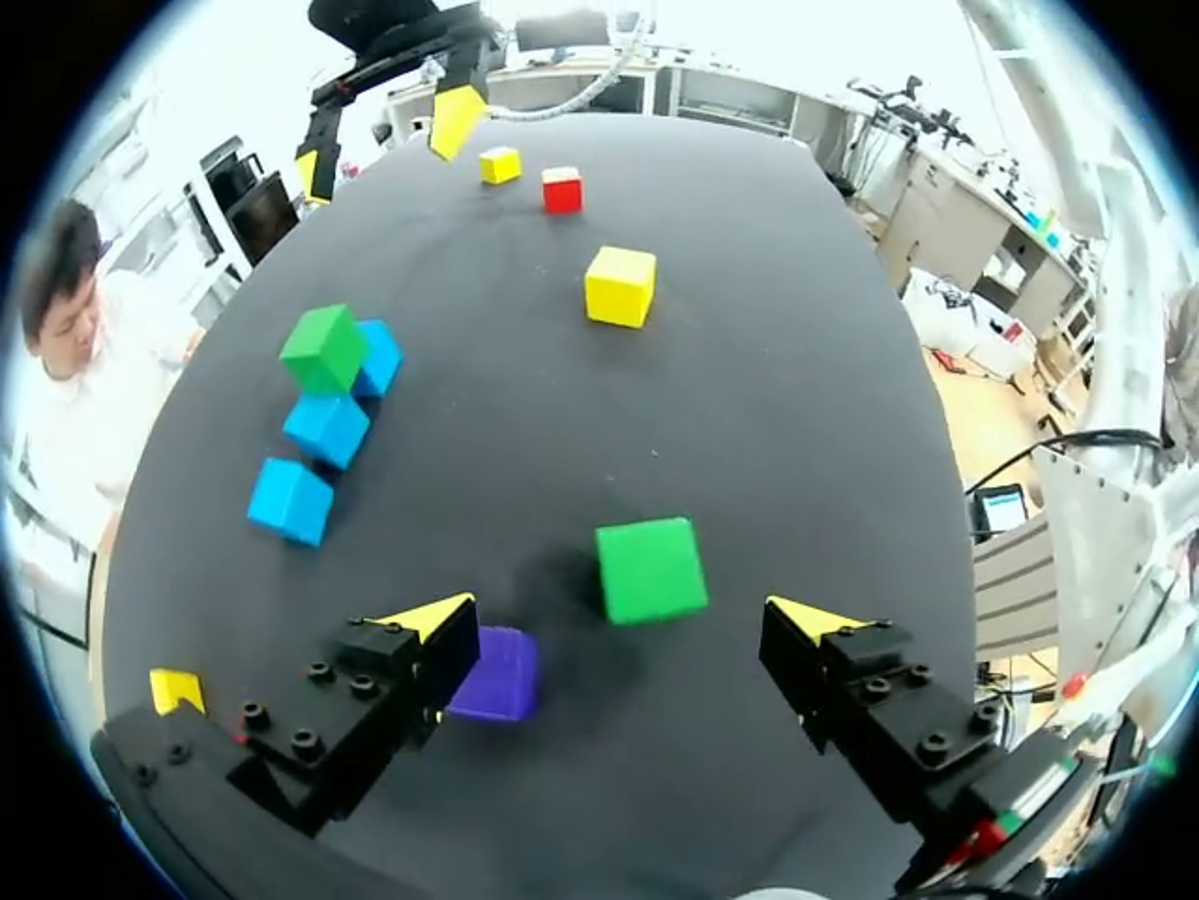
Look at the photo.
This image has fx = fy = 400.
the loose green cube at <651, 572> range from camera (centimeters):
12
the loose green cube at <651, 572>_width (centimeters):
3
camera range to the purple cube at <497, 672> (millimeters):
103
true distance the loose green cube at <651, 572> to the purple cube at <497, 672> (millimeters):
57
